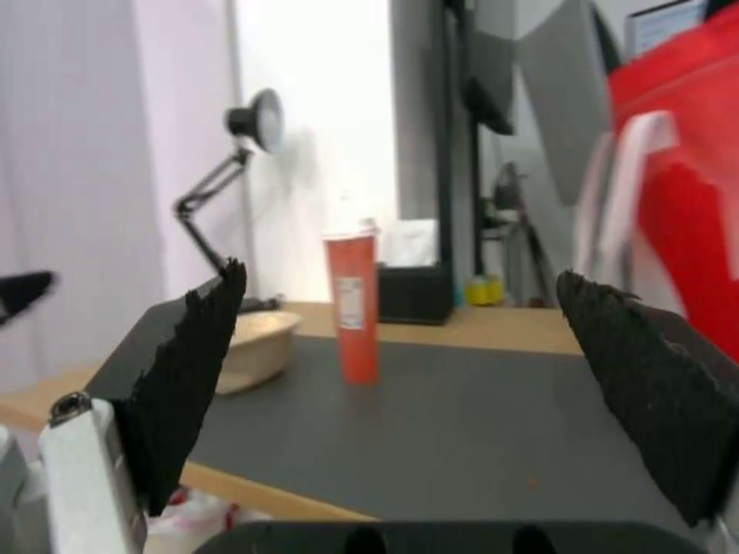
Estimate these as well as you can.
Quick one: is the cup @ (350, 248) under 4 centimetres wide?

no

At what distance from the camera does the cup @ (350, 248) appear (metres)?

~0.540 metres

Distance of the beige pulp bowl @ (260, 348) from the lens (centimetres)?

~57.4 centimetres

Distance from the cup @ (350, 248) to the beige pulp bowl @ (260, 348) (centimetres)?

~18.4 centimetres

